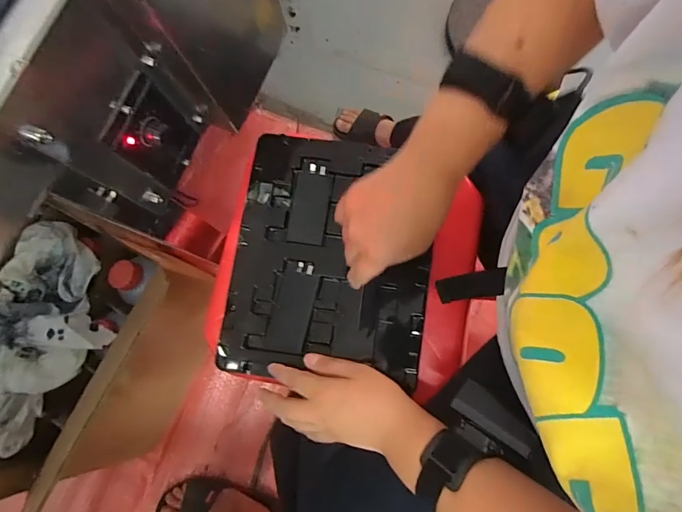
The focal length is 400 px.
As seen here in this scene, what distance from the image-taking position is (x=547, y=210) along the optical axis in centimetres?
24.3

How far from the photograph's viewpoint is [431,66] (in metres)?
1.07

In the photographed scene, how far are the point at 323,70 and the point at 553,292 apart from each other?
40.81 inches

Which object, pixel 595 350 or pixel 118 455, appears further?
pixel 118 455

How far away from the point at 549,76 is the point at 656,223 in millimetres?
148

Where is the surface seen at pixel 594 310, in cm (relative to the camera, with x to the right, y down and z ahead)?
(13.0, 2.8, 19.4)

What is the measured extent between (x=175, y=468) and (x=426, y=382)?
74.0 cm

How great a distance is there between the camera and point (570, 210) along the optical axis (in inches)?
9.06

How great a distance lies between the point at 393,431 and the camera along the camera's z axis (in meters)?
0.33

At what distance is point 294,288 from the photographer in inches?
18.33

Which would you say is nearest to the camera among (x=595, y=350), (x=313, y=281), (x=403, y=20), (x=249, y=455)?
(x=595, y=350)

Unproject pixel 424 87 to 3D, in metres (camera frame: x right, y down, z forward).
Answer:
(0.227, -0.453, 1.064)

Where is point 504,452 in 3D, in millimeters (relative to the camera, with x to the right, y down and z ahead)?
(130, 155, 306)

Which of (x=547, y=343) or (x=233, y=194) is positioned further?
(x=233, y=194)

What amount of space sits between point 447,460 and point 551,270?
0.17 metres

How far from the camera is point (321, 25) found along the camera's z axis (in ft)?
3.72

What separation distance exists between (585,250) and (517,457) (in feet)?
0.61

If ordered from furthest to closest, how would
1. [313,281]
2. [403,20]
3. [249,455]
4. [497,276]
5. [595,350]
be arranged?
[403,20]
[249,455]
[313,281]
[497,276]
[595,350]

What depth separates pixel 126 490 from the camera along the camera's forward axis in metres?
0.90

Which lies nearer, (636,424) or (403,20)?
(636,424)

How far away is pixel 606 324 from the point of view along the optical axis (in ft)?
0.61

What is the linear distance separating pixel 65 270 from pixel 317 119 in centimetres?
64.9

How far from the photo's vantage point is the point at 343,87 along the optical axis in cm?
108.7
